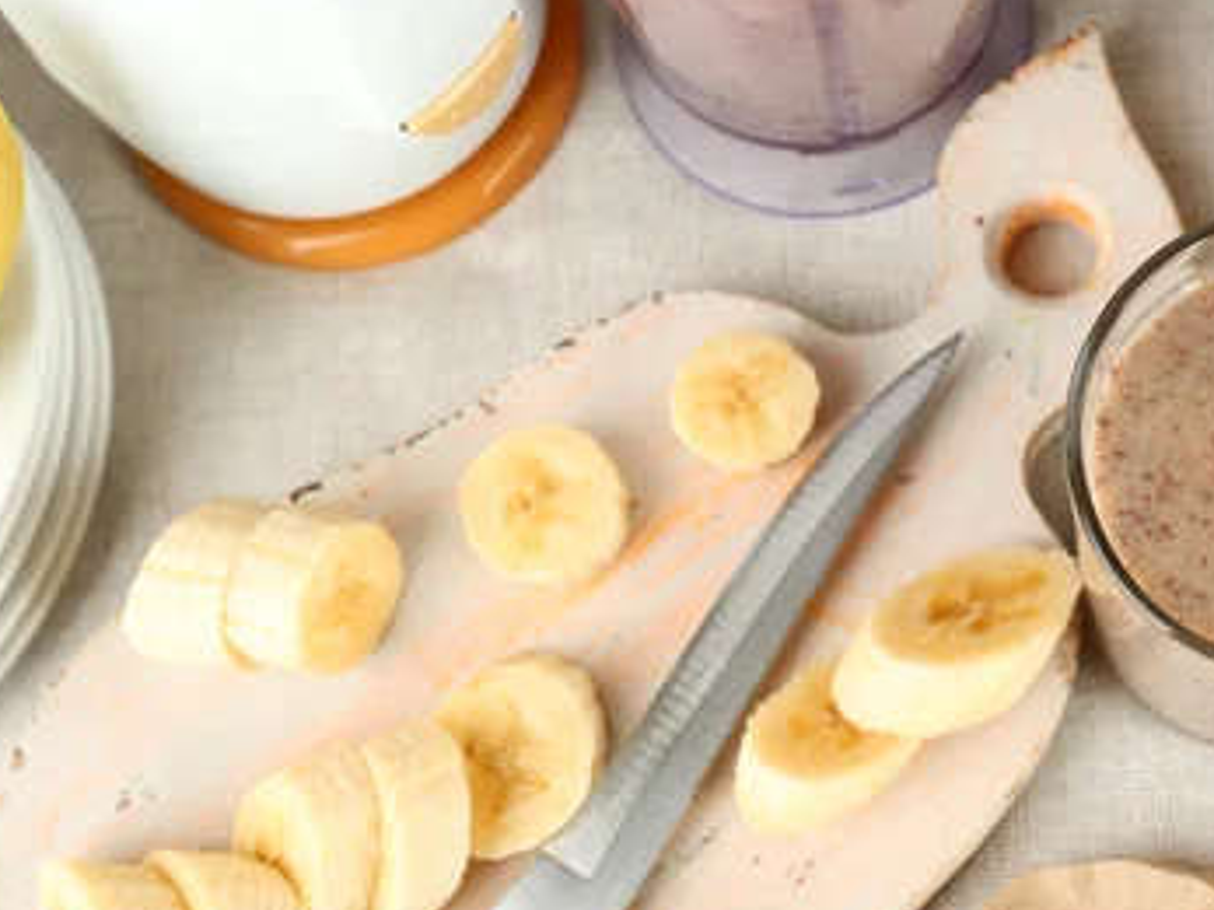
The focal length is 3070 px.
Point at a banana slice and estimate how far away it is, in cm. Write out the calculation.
Position in the image: (956, 642)
Edge pixels: (841, 712), (1075, 572)
Apparent size = √((1075 - 841)² + (712 - 572)²) = 273 px
Actual size ≈ 5.1 cm
Distance from the camera = focal length · actual size / apparent size = 3070 · 5.1 / 273 = 57.4 cm
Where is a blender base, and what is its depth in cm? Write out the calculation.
Position in the image: (432, 201)
Edge pixels: (243, 253), (582, 71)
Apparent size = √((582 - 243)² + (253 - 71)²) = 385 px
Actual size ≈ 7.9 cm
Distance from the camera = focal length · actual size / apparent size = 3070 · 7.9 / 385 = 63.0 cm
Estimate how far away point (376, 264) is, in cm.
63.7
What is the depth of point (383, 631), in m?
0.605
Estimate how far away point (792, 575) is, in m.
0.590
